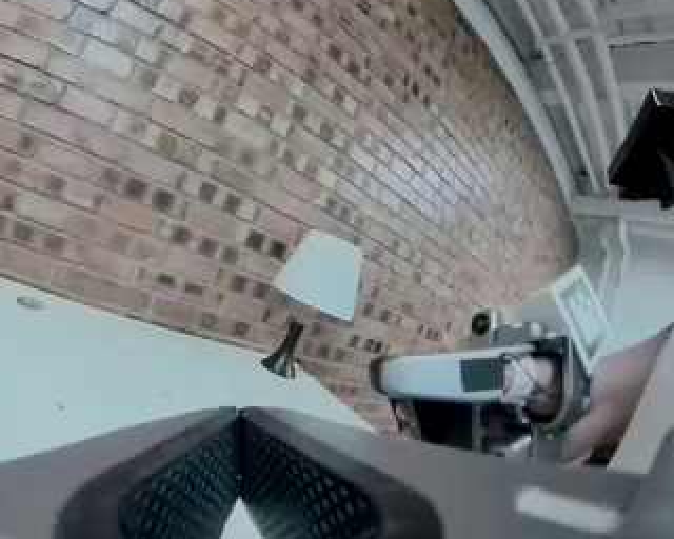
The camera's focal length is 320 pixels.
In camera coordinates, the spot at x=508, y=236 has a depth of 1803mm.
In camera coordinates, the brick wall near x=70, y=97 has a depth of 446mm.
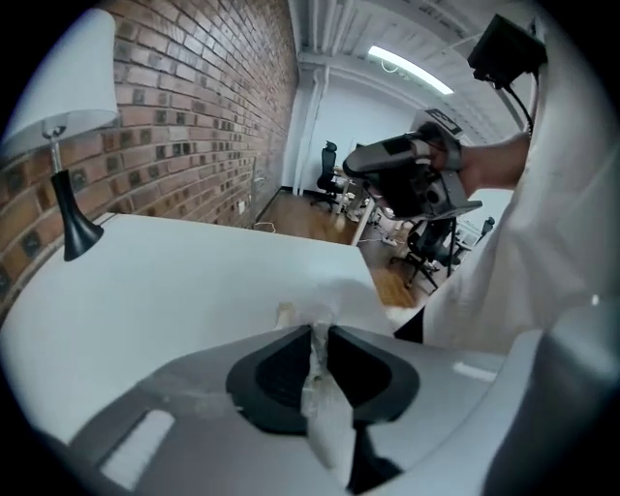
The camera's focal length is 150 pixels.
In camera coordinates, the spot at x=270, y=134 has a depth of 1361mm.
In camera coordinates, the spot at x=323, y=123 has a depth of 2117mm.
